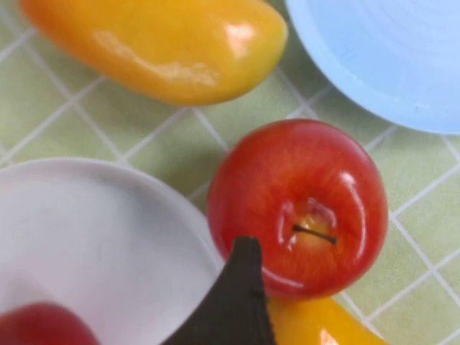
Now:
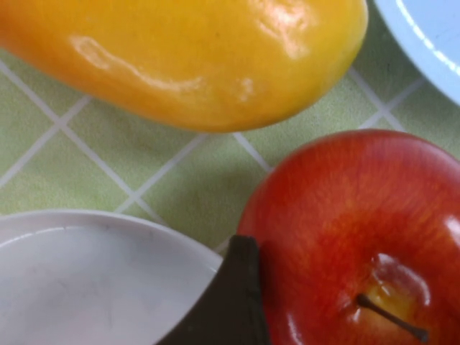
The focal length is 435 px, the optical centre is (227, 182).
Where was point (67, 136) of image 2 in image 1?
[77, 111]
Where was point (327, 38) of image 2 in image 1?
[257, 44]
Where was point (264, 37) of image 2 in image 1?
[217, 39]
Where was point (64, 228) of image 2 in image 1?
[68, 178]
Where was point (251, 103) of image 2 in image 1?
[208, 81]
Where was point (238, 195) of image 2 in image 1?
[200, 162]
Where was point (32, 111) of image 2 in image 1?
[52, 91]
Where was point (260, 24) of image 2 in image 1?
[215, 31]
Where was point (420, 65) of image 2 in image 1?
[326, 73]
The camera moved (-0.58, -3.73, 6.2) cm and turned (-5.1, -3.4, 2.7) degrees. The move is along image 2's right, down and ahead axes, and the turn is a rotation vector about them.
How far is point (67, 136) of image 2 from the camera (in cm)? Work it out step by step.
In image 1: (77, 111)
Lens distortion: small
Without the rotation = (77, 111) rotated by (5.1, 3.4, -2.7) degrees = (99, 79)
Shift in y = 79 - 136 = -57 px
Pixels from centre = 79 - 182 = -103 px
Depth = (focal length * move down - pixels from centre * move ahead) / shift = (435 * (-3.73) - (-103) * 6.2) / (-57) = (-1622.55 - (-638.6)) / (-57) = -983.95 / (-57) = 17.3 cm
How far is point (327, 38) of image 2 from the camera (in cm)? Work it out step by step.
In image 1: (257, 44)
Lens distortion: small
Without the rotation = (257, 44) rotated by (5.1, 3.4, -2.7) degrees = (277, -3)
Shift in x = 277 - 327 = -50 px
Pixels from centre = 277 - 227 = 50 px
Depth = (focal length * move right - pixels from centre * move ahead) / shift = (435 * (-0.58) - 50 * 6.2) / (-50) = (-252.3 - 310) / (-50) = -562.3 / (-50) = 11.2 cm
